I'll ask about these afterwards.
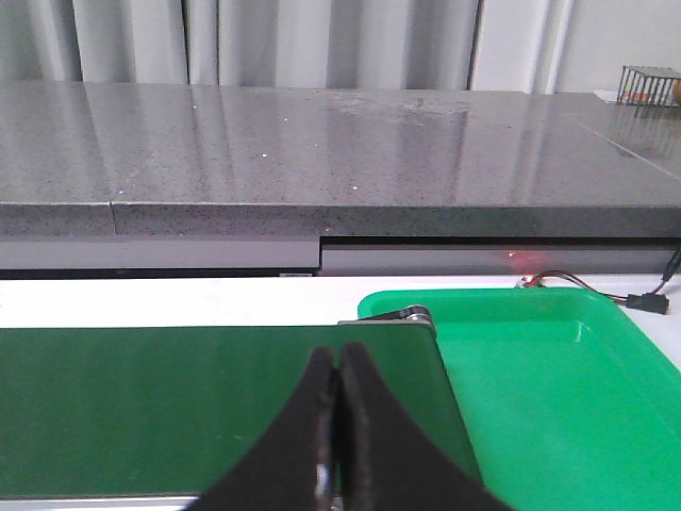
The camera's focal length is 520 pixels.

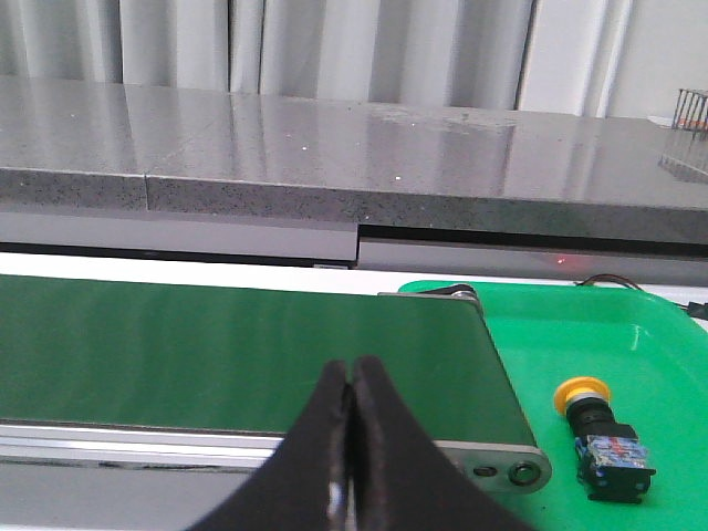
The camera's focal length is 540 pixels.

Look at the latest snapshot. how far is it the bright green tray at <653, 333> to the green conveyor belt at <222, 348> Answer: 0.390 meters.
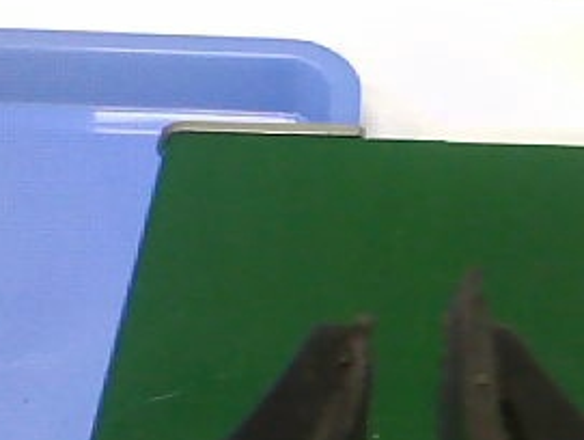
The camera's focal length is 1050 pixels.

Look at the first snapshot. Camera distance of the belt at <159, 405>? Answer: 0.339 meters.
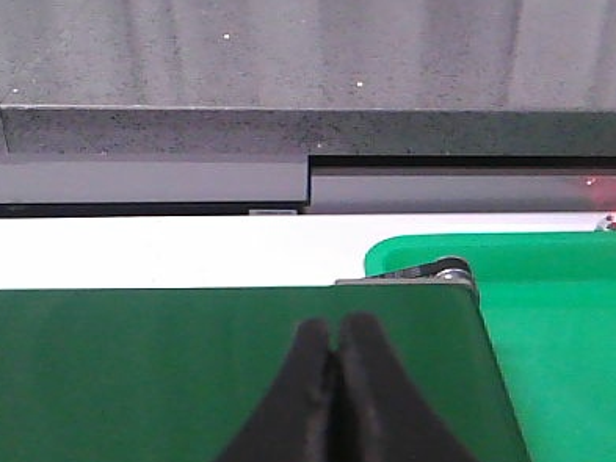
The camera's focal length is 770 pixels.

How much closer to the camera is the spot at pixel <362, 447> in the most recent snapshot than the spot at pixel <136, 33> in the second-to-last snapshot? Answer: 0.429 meters.
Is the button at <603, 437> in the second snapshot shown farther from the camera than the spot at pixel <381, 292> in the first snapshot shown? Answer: No.
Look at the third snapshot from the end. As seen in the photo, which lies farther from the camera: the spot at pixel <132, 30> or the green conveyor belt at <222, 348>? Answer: The spot at pixel <132, 30>.
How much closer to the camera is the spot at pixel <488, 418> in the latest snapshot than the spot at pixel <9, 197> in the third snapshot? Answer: 0.145 meters.
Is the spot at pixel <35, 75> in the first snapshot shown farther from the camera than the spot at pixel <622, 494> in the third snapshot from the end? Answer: Yes.
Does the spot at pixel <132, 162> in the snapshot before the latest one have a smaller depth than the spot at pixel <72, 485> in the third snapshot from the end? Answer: No.
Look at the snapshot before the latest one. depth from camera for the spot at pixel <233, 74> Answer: 0.504 meters.
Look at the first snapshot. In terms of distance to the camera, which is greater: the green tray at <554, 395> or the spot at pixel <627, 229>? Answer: The spot at pixel <627, 229>.
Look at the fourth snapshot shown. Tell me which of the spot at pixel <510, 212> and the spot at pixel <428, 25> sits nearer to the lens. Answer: The spot at pixel <510, 212>.
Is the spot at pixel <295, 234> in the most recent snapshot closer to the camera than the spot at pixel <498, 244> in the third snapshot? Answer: No.
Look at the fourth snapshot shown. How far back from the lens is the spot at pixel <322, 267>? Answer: 0.554 meters.
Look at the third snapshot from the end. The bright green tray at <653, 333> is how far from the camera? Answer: 0.499 meters.
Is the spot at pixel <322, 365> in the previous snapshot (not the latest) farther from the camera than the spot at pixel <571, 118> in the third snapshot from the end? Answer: No.
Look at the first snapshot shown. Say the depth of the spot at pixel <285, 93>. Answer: 1.048 meters.
